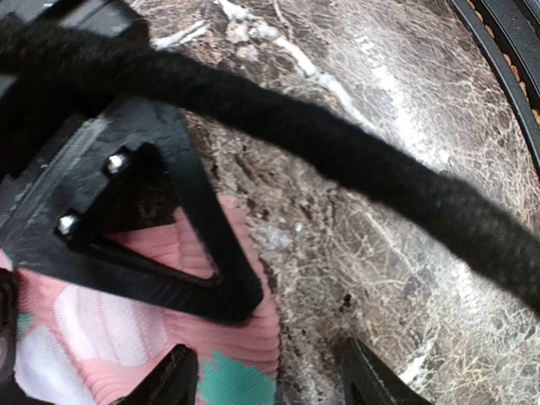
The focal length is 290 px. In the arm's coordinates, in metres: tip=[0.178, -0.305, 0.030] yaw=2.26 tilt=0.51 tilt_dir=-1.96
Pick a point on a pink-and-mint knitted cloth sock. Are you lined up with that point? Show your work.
Pink-and-mint knitted cloth sock: pixel (89, 343)
Going straight down, the gripper lands at: (274, 349)
Gap right in the image ≈ -0.080 m
Gap up in the image ≈ -0.007 m (as if seen from straight overhead; perspective puts the point's pixel above the landing spot)
Image right, in the arm's axes = (cos(yaw), sin(yaw)) = (cos(2.26), sin(2.26)) = (-0.636, 0.772)
Image up, in the arm's axes = (-sin(yaw), cos(yaw)) = (-0.772, -0.636)
Move = gap right × image right + gap up × image up = -0.080 × (-0.636, 0.772) + (-0.007) × (-0.772, -0.636) = (0.056, -0.057) m
Goal = tip + move = (0.178, -0.305) + (0.056, -0.057) = (0.234, -0.362) m
Length of the move = √(0.056² + (-0.057)²) = 0.080 m
Lined up (within 0.02 m)? 0.080 ≥ 0.02, so no
